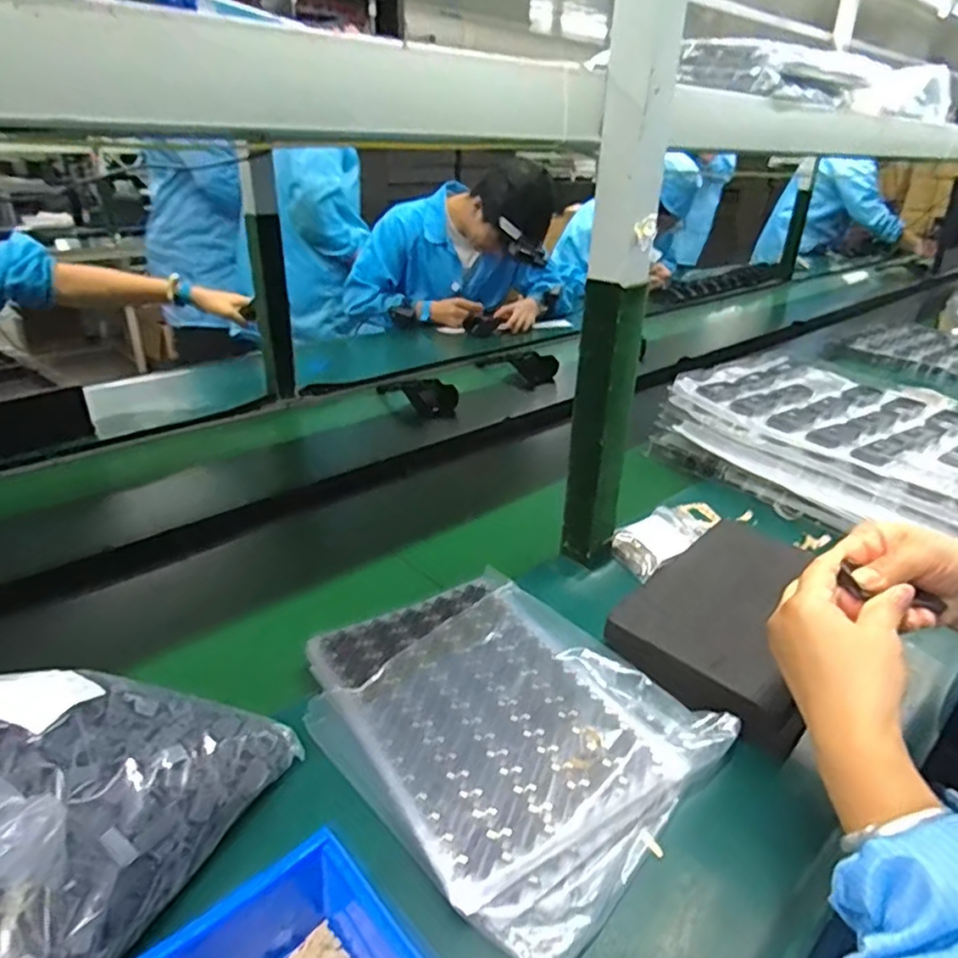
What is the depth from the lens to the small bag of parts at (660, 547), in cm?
76.2
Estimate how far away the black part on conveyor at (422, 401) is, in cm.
120.9
